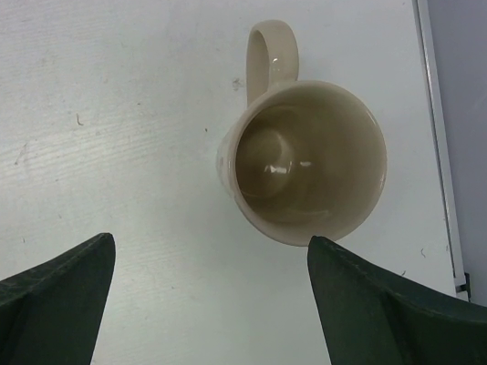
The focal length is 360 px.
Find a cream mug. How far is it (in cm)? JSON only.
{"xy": [302, 158], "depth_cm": 31.4}
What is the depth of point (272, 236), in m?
0.200
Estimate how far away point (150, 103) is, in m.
0.316
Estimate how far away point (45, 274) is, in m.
0.096
